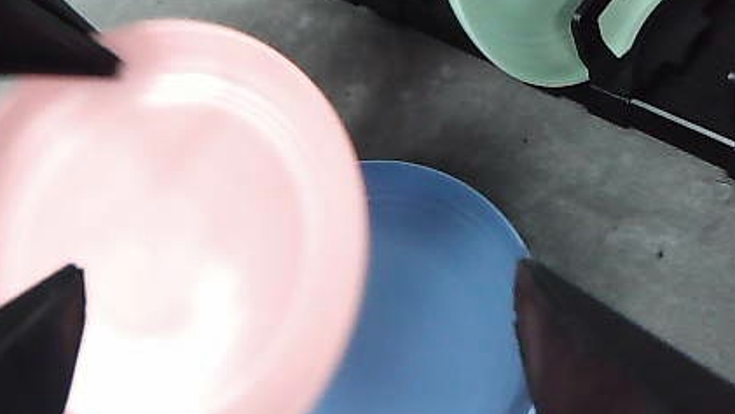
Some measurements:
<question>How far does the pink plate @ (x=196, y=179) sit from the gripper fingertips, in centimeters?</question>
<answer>Approx. 23.3 cm</answer>
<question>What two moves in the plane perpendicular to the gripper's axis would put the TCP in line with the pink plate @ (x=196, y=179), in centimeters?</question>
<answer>Left: 4.5 cm; down: 8.9 cm</answer>
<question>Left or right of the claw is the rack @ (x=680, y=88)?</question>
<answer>Right</answer>
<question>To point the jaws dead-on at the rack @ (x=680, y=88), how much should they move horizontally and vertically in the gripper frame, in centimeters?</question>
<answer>Right: 20.8 cm; down: 7.8 cm</answer>
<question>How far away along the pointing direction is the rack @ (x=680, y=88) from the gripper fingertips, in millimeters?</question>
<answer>Approx. 298 mm</answer>
